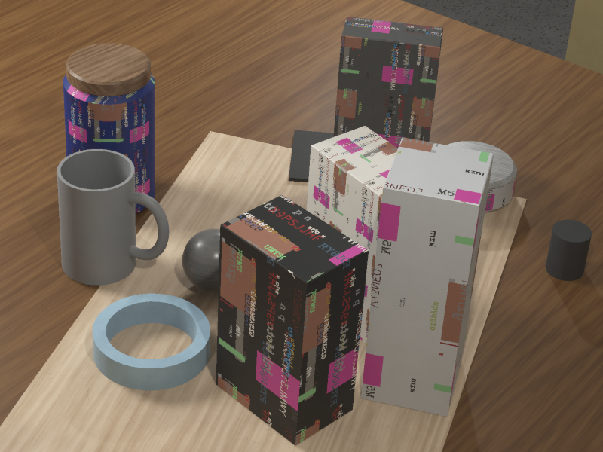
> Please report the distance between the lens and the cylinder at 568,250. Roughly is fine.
about 1.3 meters
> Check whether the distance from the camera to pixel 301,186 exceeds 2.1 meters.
no
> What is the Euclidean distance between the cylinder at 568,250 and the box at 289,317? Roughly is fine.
about 0.4 meters
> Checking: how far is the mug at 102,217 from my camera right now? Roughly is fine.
about 1.3 meters
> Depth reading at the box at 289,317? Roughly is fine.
about 1.1 meters
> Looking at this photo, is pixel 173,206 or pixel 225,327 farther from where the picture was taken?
pixel 173,206
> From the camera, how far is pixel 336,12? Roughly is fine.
about 1.8 meters
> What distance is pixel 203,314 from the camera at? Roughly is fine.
about 1.2 meters
